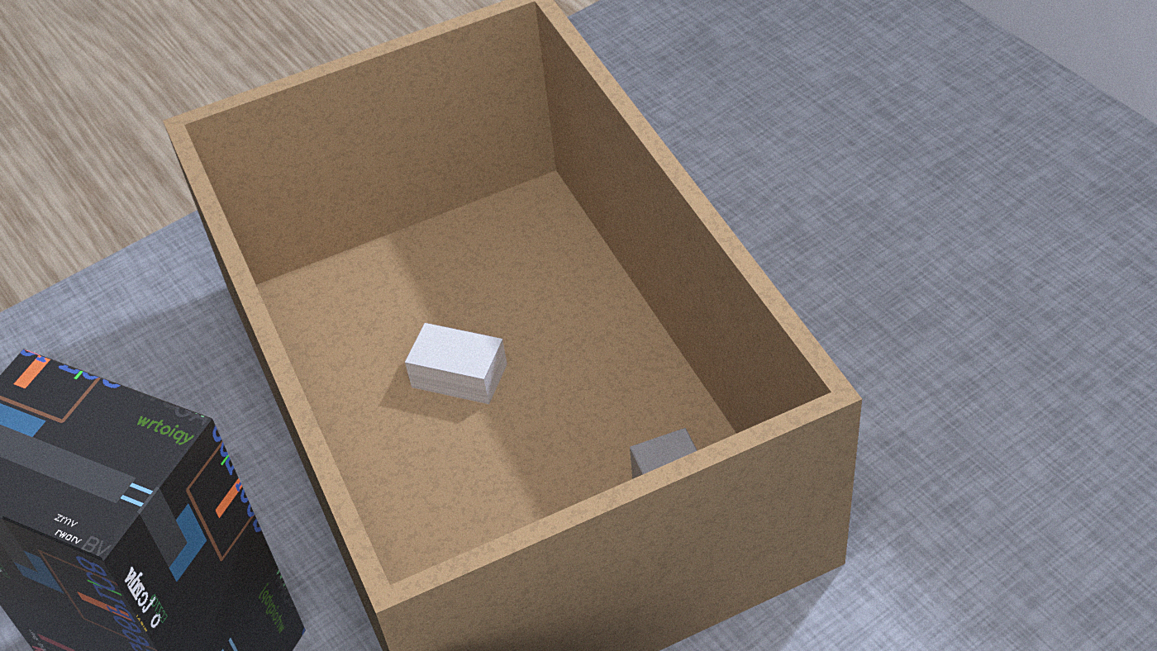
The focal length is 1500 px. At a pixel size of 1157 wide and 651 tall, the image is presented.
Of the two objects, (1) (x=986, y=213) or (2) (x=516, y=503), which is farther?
(1) (x=986, y=213)

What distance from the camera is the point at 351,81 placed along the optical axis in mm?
737

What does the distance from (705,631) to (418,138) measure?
0.30 meters

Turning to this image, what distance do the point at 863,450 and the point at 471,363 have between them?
19.2 cm

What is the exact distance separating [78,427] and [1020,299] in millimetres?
459

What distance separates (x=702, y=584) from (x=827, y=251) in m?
0.24

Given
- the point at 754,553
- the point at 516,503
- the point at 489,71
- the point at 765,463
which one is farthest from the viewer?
the point at 489,71

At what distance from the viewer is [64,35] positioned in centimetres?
201.8

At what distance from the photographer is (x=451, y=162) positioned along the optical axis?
0.80m

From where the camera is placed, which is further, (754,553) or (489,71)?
(489,71)

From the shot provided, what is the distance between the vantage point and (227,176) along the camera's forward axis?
74.4 centimetres

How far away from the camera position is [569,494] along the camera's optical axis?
69.8 centimetres

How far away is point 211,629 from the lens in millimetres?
589

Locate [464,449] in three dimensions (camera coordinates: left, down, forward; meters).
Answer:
(0.055, 0.059, 0.720)

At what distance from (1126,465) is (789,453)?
202 mm

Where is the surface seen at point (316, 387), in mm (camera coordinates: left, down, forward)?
(132, 31, 752)

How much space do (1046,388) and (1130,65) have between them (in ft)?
0.71

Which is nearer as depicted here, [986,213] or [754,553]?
[754,553]

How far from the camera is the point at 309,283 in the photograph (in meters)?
0.80

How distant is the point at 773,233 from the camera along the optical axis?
80.0 cm

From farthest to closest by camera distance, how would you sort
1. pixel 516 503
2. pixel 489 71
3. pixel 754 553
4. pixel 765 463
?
pixel 489 71, pixel 516 503, pixel 754 553, pixel 765 463

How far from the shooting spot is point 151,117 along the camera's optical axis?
1.89 metres

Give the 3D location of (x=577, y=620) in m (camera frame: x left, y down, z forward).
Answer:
(0.000, 0.118, 0.597)
